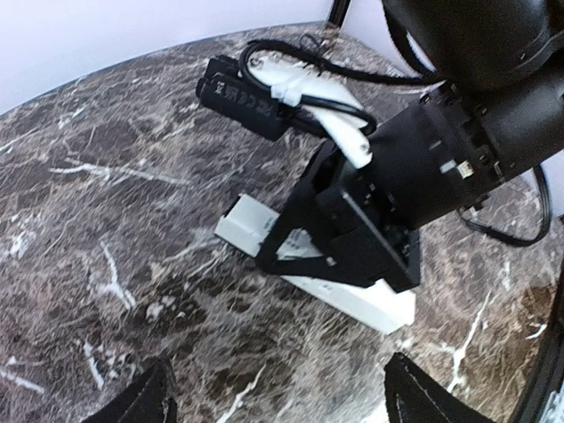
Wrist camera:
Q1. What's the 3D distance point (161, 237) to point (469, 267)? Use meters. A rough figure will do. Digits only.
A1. 0.34

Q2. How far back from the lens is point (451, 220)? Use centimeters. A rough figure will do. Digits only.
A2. 35

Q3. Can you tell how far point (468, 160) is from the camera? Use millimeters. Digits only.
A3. 110

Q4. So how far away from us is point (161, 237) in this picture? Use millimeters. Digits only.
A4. 260

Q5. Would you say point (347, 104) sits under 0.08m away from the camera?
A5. Nope.

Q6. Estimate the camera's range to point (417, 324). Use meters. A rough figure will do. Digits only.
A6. 0.26

